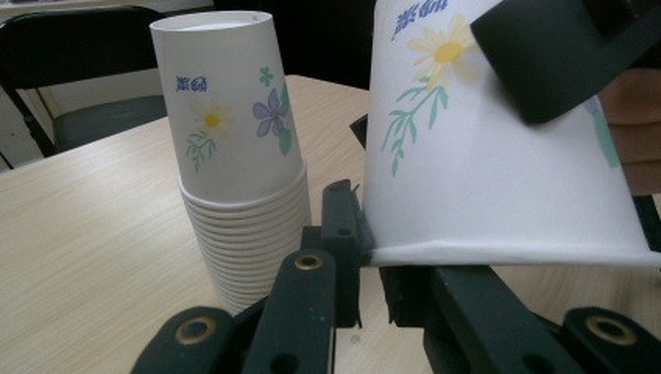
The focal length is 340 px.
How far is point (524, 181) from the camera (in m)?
0.070
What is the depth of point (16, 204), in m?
0.349
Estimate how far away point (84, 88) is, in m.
1.188
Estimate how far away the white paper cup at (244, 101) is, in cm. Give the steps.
Real size ≈ 5.6 cm
Opposite edges: (169, 117), (287, 92)
Size in the image = √((287 − 169)² + (117 − 92)²) = 121 px
Distance = focal length × real size ÷ size in the image = 340 × 5.6 ÷ 121 = 15.7 cm
